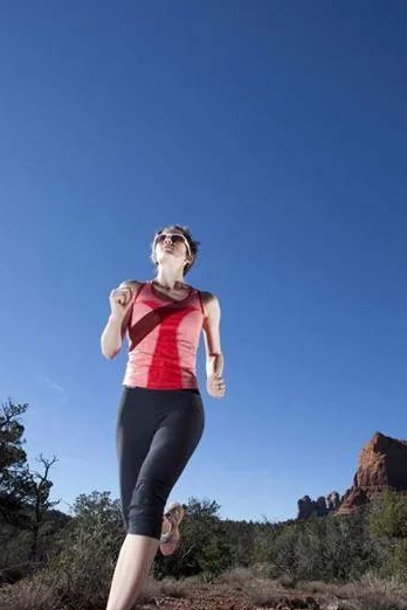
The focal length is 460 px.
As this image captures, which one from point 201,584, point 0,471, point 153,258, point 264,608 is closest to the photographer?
point 153,258

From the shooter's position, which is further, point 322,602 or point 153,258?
point 322,602

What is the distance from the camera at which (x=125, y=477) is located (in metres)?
2.85

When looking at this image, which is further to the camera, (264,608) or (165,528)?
(264,608)

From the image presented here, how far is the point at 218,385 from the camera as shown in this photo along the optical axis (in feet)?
11.5

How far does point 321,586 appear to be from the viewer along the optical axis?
1086cm

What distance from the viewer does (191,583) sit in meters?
10.9

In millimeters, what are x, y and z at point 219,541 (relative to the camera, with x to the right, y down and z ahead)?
(938, 13799, 26077)

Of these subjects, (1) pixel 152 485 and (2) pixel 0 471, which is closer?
(1) pixel 152 485

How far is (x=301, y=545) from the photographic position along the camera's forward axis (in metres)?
33.3

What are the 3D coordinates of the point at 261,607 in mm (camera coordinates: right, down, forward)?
(809, 4229, 6192)

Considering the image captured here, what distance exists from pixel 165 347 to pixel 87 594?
3.52 m

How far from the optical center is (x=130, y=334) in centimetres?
317

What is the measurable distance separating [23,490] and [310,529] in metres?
29.1

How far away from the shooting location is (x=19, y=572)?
8393 millimetres

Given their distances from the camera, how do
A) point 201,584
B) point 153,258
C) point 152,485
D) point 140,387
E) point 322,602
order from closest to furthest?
point 152,485 < point 140,387 < point 153,258 < point 322,602 < point 201,584

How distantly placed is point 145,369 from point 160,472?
69 centimetres

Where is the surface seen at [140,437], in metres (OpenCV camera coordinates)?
(-0.38, 0.84, 2.86)

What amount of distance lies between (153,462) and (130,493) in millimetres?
387

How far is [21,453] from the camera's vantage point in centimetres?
2050

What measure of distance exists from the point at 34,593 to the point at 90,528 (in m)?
9.69

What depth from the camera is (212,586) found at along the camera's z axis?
9.79 m

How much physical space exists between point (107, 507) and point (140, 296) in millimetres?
16550
